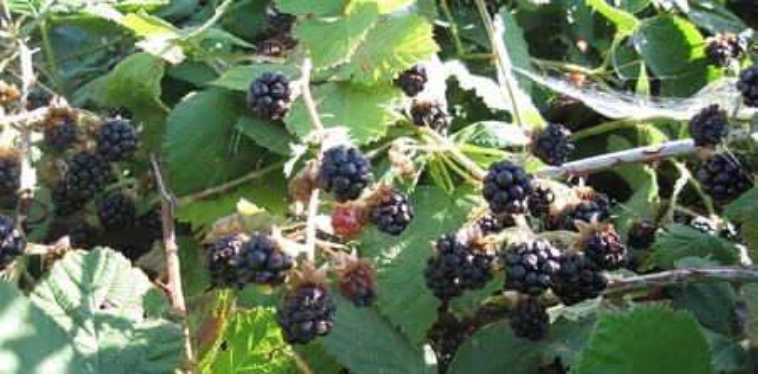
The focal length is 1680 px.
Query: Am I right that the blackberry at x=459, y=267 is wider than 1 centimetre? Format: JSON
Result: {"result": true}
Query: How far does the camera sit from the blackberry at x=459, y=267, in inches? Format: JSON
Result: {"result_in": 24.5}
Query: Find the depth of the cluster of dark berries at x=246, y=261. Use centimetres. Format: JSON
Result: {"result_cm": 59.4}
